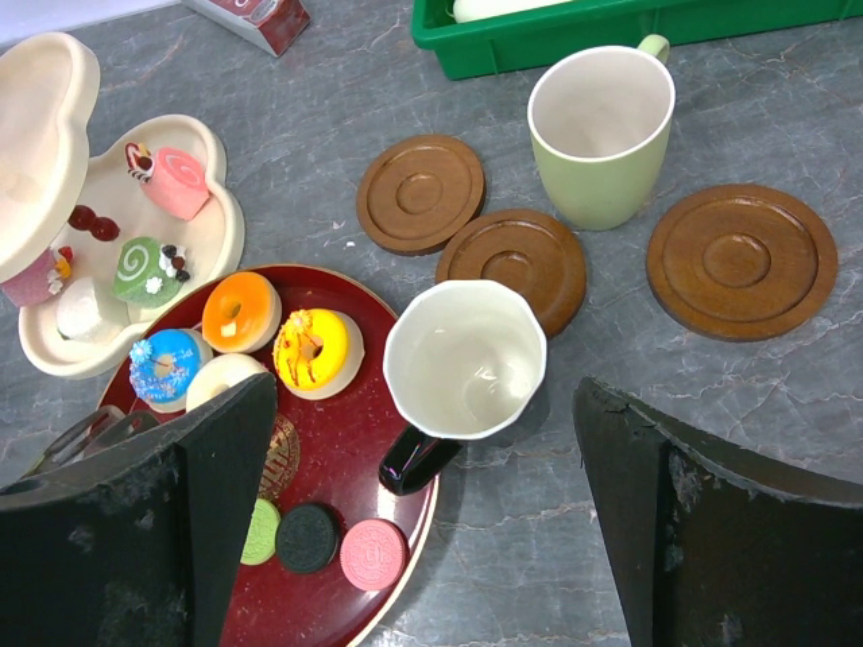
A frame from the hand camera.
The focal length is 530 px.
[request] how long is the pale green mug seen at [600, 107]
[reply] approximately 11.2 cm
